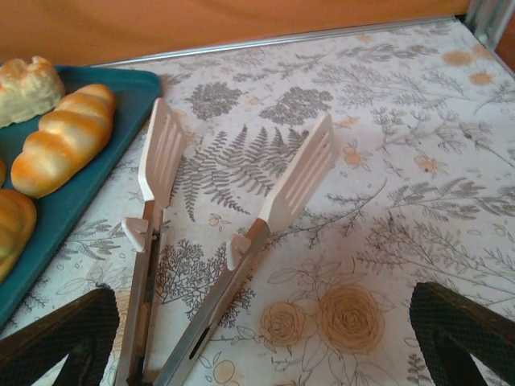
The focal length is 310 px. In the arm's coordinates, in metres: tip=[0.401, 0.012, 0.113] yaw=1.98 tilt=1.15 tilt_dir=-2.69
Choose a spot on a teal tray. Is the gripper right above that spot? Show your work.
Teal tray: pixel (137, 88)
Where the gripper would land: (283, 366)
Gap right in the picture ~ -0.146 m
Gap up in the picture ~ 0.278 m
Picture right, in the arm's axes = (cos(yaw), sin(yaw)) = (cos(1.98), sin(1.98)) = (-0.398, 0.917)
Picture up, in the arm's axes = (-sin(yaw), cos(yaw)) = (-0.917, -0.398)
Move = gap right * picture right + gap up * picture up = -0.146 * (-0.398, 0.917) + 0.278 * (-0.917, -0.398) = (-0.197, -0.245) m
Target = tip + move = (0.401, 0.012) + (-0.197, -0.245) = (0.204, -0.233) m
Length of the move = sqrt((-0.197)**2 + (-0.245)**2) = 0.314 m
Lined up (within 0.02 m)? 0.314 >= 0.02, so no
